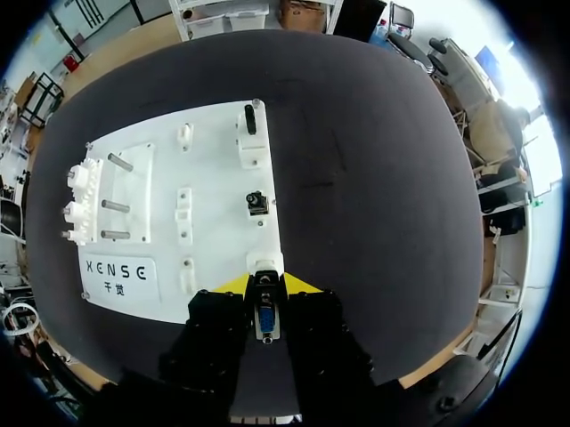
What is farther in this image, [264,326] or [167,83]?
[167,83]

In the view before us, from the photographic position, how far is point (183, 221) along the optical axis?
0.175m

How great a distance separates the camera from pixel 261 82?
22.0cm

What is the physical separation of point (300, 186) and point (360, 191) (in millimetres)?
72

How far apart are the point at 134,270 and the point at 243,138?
19.2cm

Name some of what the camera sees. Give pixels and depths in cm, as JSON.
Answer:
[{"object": "little black socket", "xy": [256, 203], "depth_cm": 16.5}, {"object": "small plug", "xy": [266, 312], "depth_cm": 8.7}]

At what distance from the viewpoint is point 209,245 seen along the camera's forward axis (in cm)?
17.7

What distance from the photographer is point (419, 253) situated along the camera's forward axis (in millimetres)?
198

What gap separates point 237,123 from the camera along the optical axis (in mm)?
179

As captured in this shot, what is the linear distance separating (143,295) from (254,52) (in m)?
0.383

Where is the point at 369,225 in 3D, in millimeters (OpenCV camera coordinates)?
(109, 20, 199)

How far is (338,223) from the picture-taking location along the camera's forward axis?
19.7 cm

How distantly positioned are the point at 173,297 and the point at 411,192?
32.5 cm

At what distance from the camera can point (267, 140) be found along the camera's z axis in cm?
17.5

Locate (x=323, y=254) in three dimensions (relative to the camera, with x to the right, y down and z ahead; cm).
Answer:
(5.2, 4.9, 19.1)

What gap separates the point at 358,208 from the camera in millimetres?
201

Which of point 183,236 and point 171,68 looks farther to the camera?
point 171,68

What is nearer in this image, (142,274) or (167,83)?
(142,274)
